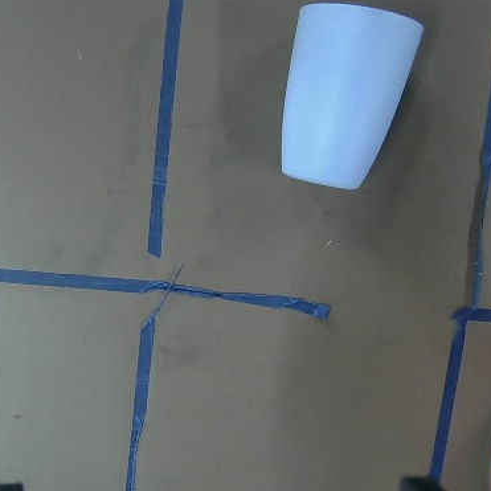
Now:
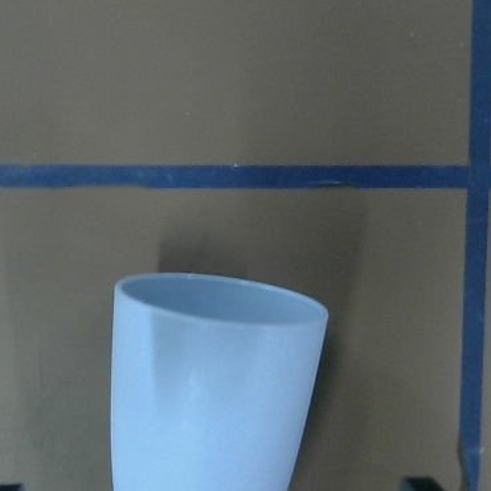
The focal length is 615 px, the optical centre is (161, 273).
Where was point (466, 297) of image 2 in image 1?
out of view
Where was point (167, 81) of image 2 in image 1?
out of view
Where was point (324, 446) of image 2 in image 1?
[399, 145]
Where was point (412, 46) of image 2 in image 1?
out of view
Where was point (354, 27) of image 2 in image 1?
out of view
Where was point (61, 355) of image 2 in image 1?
[246, 70]
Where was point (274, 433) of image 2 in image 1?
[387, 86]
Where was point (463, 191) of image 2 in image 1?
out of view
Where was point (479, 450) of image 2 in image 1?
out of view
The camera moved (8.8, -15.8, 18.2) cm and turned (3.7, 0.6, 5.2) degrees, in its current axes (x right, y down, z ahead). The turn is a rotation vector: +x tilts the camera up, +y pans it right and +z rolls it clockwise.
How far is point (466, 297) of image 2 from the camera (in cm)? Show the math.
In image 1: out of view, so can't triangulate
Depth by eye ~ 27.3 cm
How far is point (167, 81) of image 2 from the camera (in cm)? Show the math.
In image 1: out of view, so can't triangulate
Depth by eye ~ 26.2 cm
